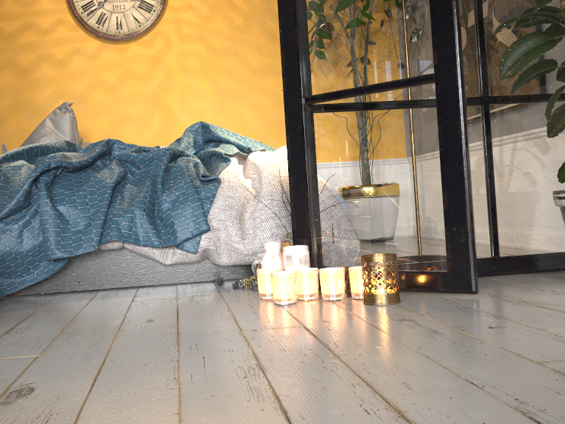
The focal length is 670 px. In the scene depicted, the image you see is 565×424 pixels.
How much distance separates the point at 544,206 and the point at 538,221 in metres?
0.06

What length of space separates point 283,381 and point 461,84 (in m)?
1.16

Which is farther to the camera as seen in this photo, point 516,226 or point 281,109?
point 281,109

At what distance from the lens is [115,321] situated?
1.94m

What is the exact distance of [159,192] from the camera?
268 cm

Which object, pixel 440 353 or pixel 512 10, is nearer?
pixel 440 353

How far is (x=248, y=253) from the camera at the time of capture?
2.65 meters

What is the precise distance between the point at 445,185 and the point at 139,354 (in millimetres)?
1049

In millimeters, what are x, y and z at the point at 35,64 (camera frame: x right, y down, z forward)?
(-1786, -1068, 4748)

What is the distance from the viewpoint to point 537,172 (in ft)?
8.20

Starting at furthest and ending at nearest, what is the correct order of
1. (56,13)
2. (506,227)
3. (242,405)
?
(56,13) > (506,227) > (242,405)

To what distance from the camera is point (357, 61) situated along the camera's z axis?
2190 millimetres

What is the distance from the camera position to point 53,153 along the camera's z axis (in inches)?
121

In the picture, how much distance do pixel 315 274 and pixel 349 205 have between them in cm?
28

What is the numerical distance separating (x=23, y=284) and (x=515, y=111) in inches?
78.2

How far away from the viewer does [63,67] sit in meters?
4.78

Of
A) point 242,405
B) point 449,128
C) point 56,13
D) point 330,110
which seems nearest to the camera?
point 242,405

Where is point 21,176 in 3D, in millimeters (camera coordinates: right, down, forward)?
(-1082, -148, 2735)

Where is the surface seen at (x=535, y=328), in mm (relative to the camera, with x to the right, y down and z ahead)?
(560, 257, 1525)

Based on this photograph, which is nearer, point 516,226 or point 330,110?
point 330,110

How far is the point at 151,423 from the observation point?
99cm

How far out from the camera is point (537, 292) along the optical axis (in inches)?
79.6

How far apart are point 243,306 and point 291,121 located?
2.24 ft
